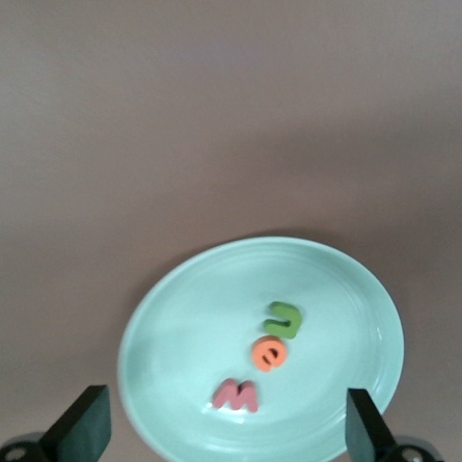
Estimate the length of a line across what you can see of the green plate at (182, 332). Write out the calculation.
Real span ≈ 20.0 cm
Opposite edges: (120, 394), (400, 324)
Span in the image = √((400 - 120)² + (394 - 324)²) = 289 px
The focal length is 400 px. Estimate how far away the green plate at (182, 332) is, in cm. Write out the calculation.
Depth = focal length · real span / span in the image = 400 · 20.0 / 289 = 27.7 cm
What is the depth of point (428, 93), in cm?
26.0
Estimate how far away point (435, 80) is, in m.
0.26
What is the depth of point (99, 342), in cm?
28.6
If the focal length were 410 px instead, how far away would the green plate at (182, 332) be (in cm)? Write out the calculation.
Depth = focal length · real span / span in the image = 410 · 20.0 / 289 = 28.4 cm
